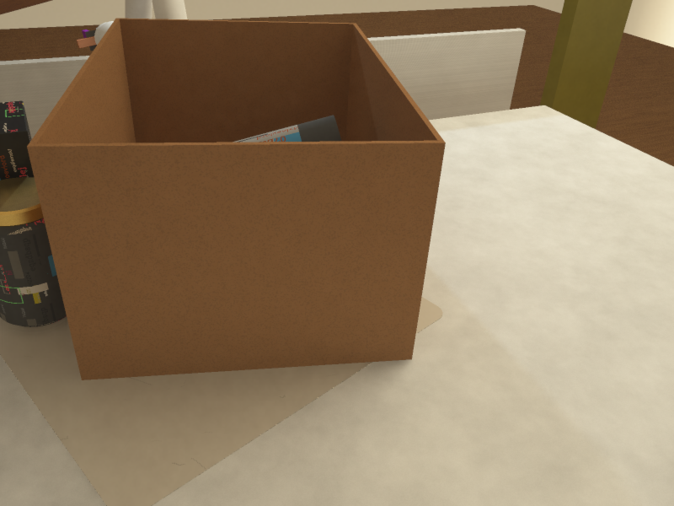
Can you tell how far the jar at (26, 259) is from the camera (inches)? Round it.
22
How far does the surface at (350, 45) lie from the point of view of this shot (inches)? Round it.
32
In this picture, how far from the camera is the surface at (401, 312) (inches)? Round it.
22
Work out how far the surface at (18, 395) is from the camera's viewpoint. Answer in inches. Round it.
21
